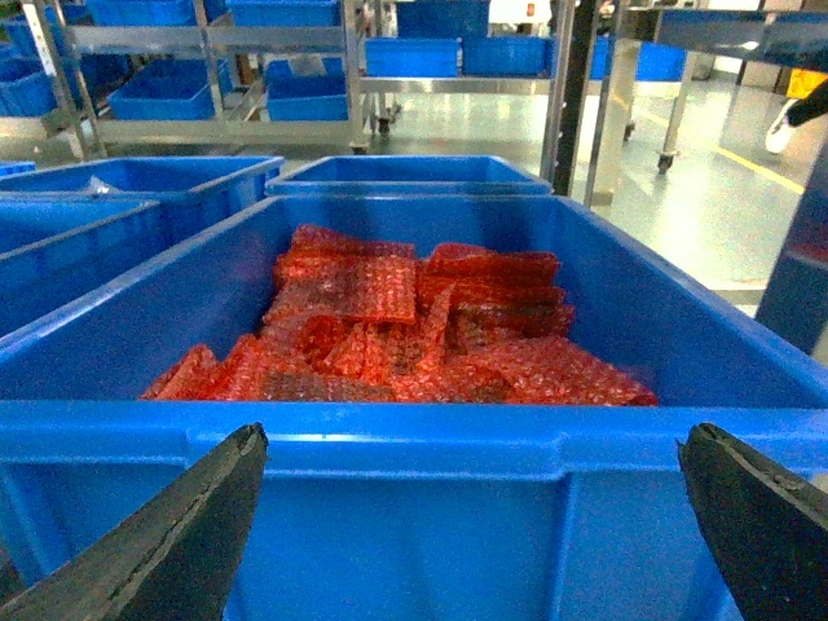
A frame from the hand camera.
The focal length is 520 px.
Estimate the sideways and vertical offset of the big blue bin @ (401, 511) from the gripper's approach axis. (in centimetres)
The sideways and vertical offset from the gripper's axis to the big blue bin @ (401, 511) is 2 cm to the left and 8 cm down.
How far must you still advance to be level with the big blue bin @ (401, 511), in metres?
The big blue bin @ (401, 511): 0.05 m.
